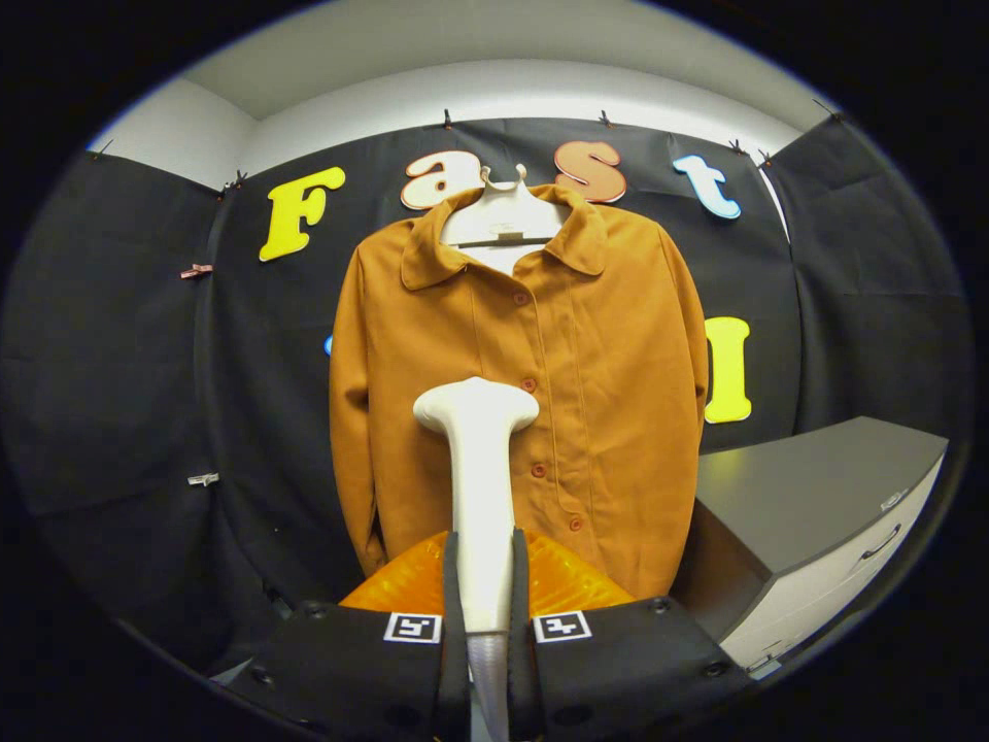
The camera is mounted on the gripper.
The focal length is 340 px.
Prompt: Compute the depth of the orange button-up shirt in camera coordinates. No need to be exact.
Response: 0.32 m

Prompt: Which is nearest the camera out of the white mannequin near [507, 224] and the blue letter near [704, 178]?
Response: The white mannequin

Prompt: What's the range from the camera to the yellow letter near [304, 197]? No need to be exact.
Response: 0.72 m

